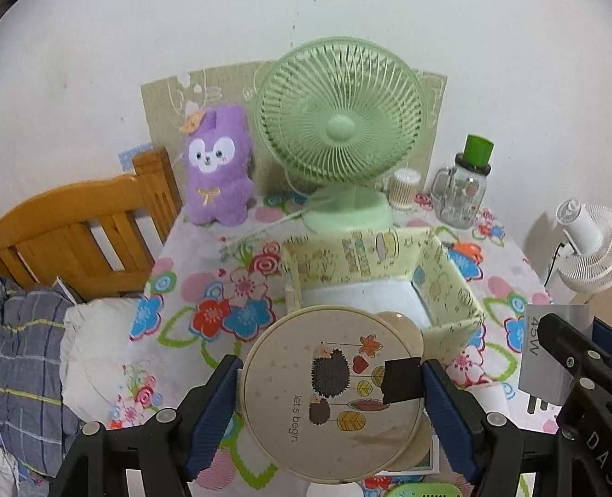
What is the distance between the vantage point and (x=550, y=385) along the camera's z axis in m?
0.097

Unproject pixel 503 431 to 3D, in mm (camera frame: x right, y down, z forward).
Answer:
(55, 50, 52)

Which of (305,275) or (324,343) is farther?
(305,275)

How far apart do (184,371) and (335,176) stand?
0.330 metres

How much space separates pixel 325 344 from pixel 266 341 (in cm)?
2.4

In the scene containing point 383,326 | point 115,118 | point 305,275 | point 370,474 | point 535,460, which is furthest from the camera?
point 115,118

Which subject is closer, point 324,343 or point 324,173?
point 324,343

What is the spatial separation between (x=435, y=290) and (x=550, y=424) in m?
0.265

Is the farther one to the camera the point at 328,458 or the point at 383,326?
the point at 383,326

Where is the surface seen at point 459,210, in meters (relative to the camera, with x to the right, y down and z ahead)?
(0.297, -0.081, 0.495)

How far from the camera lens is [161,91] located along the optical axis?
0.448m

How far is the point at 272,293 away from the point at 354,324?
0.303m

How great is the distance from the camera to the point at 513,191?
2.072 feet

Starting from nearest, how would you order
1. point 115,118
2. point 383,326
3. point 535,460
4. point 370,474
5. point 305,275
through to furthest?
1. point 535,460
2. point 370,474
3. point 383,326
4. point 305,275
5. point 115,118

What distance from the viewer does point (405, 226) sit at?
1.720ft

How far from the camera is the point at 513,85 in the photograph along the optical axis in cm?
43.7

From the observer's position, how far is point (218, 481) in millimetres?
212

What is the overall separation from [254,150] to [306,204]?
6.25 inches

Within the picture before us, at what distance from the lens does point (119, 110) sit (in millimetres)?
452

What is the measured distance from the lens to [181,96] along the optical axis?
1.517 feet

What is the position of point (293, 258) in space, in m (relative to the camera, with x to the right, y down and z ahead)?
(-0.015, 0.012, 0.337)

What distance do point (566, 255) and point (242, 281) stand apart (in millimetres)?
861

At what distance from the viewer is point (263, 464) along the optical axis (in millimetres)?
230
